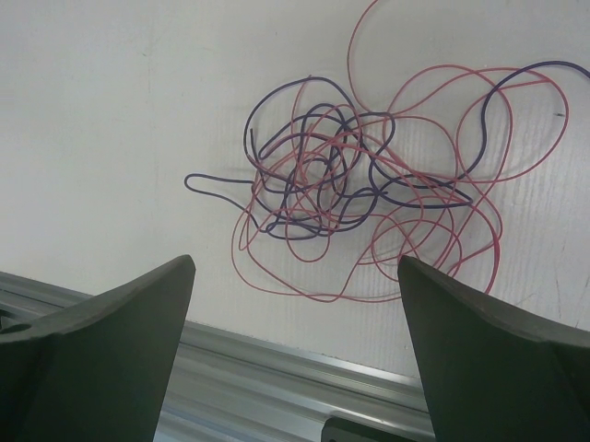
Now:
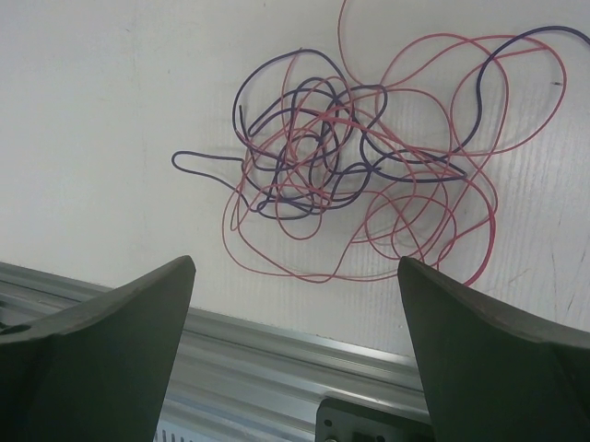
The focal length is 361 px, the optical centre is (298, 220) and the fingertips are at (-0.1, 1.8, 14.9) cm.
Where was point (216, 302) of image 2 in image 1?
[223, 319]
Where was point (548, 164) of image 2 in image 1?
[551, 192]
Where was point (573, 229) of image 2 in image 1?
[577, 256]
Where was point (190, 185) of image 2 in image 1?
[201, 206]
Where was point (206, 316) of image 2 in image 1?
[213, 332]
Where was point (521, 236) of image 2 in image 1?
[525, 261]
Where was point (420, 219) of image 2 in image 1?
[427, 243]
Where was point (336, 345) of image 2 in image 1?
[342, 365]
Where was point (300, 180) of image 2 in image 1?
[308, 202]
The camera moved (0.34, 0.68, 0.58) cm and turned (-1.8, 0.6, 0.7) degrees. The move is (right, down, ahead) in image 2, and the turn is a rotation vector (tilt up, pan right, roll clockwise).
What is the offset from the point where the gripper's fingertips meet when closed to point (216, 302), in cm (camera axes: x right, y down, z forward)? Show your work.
Same point in image 1: (223, 319)
Lens distortion: small
With the camera's turn undone = (223, 319) rotated by (1.8, -0.6, -0.7) degrees = (221, 308)
Shift in y = 308 - 302 = 6 px, too small to triangulate
Depth ~ 30.6 cm
Right of the camera ~ -7.1 cm
Down from the camera ~ 7.0 cm
From the fingertips = (right, down, depth) - fingertips = (-7.1, 7.0, 30.6) - (-0.1, 1.8, 14.9) = (-7.0, 5.2, 15.7) cm
Between the fingers? no
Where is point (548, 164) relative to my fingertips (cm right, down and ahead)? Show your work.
Same point in image 1: (551, 192)
Lens distortion: small
With the camera's turn undone = (551, 192) rotated by (1.8, -0.6, -0.7) degrees = (546, 178)
Shift in y = 178 - 164 = 14 px
Pixels from centre = 178 - 220 = -42 px
Depth = (focal length * move down - pixels from centre * move ahead) / shift = (361 * 0.68 - (-42) * 0.58) / 14 = (245.48 - (-24.36)) / 14 = 269.84 / 14 = 19.3 cm
Right of the camera = (x - centre x) * depth / focal length = (548 - 298) * 19.3 / 361 = 13.4 cm
Down from the camera = (y - centre y) * depth / focal length = (164 - 220) * 19.3 / 361 = -3.0 cm
From the fingertips = (right, down, depth) - fingertips = (13.4, -3.0, 19.3) - (-0.1, 1.8, 14.9) = (13.5, -4.8, 4.4) cm
Between the fingers? no
